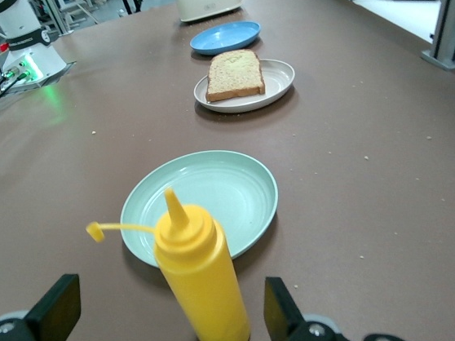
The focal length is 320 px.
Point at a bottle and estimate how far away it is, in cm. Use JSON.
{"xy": [191, 249], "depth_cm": 18.1}
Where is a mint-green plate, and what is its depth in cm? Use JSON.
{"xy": [231, 183], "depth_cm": 42.7}
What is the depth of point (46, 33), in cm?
104.3
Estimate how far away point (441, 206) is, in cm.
33.0
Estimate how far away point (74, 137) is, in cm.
67.2
